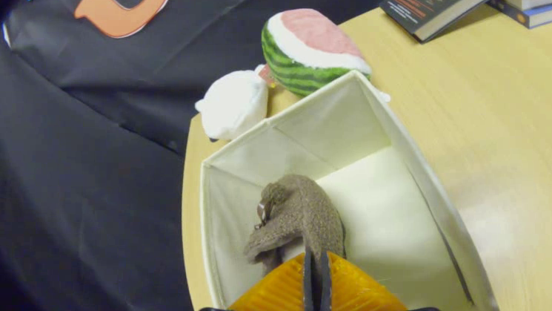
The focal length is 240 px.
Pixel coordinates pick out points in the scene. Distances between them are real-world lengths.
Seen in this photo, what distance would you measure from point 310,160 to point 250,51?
1.767 ft

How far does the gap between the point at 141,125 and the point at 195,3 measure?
21.30 inches

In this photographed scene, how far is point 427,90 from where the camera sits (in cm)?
29.5

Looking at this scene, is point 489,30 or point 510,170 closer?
point 510,170

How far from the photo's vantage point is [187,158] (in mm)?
648

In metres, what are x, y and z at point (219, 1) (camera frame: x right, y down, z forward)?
(-0.185, -0.471, 0.511)

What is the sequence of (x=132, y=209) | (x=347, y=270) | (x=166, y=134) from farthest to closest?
(x=166, y=134) > (x=132, y=209) > (x=347, y=270)

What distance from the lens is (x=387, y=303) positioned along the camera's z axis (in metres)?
0.075

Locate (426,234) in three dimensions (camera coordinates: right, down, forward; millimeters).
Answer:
(154, 100, 203)

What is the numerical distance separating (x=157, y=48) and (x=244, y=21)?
0.933 feet

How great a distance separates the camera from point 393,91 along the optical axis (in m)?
0.335

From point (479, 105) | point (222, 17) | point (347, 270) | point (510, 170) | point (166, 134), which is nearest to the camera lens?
point (347, 270)

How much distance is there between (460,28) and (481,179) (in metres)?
0.353

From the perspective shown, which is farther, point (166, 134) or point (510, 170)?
point (166, 134)

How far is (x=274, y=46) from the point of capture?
1.133 ft

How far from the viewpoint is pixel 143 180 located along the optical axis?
796 mm

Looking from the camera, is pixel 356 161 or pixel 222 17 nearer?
pixel 356 161

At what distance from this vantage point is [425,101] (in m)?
0.292

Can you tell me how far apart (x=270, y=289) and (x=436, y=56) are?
0.438 metres

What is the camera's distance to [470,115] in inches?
9.35

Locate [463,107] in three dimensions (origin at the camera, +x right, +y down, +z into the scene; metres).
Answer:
(0.254, -0.076, 0.248)

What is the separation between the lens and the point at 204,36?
595mm

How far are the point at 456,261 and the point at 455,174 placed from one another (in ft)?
0.403
